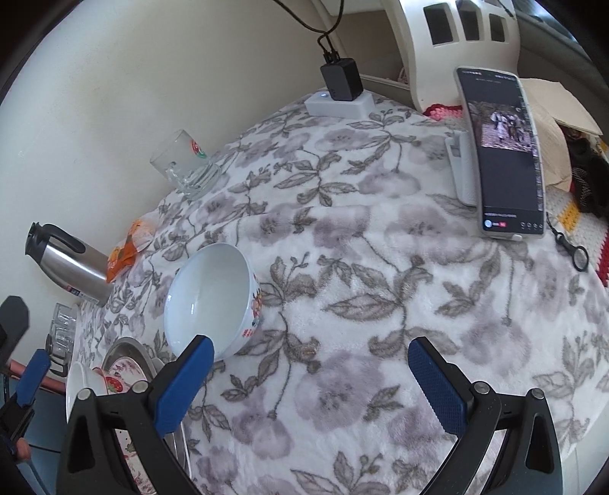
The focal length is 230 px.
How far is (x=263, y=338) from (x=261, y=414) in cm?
7.3

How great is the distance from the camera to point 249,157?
0.36 m

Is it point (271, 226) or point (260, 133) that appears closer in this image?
point (271, 226)

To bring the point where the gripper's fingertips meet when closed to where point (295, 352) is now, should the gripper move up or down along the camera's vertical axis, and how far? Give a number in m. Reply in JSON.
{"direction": "down", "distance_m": 0.035}

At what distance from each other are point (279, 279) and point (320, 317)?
5.8 cm

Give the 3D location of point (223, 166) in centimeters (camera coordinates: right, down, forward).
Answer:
(-16.0, -19.1, 38.7)

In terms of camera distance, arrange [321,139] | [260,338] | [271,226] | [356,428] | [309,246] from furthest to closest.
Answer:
[321,139] > [271,226] > [309,246] > [260,338] > [356,428]

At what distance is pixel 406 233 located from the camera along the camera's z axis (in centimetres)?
19.6

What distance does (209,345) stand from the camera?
10.1 centimetres

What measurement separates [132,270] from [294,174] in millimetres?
377

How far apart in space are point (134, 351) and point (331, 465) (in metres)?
0.23

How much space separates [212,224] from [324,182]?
17.0 centimetres

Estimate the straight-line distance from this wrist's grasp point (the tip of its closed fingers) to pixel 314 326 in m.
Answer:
0.07

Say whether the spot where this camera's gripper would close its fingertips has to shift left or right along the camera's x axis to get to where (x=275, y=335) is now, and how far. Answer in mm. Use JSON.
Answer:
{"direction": "left", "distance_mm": 32}

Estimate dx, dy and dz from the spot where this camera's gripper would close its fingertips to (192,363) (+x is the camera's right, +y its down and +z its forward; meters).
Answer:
(-0.050, 0.004, -0.045)

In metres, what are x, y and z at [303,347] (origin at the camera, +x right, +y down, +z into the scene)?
(-0.004, 0.067, 0.191)

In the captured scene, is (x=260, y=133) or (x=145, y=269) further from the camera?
(x=260, y=133)

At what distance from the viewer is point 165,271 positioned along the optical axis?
322 mm

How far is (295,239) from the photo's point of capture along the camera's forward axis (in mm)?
242

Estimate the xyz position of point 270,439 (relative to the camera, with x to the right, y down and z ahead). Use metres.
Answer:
(-0.033, 0.150, 0.164)

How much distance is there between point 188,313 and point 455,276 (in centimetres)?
25.4

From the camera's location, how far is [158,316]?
0.29 metres

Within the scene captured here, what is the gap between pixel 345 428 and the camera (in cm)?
14.9

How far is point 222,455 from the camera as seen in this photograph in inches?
6.65

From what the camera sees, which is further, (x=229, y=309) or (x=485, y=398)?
(x=229, y=309)

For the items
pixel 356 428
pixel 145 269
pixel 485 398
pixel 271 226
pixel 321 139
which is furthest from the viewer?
pixel 145 269

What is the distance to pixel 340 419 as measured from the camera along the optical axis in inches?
6.07
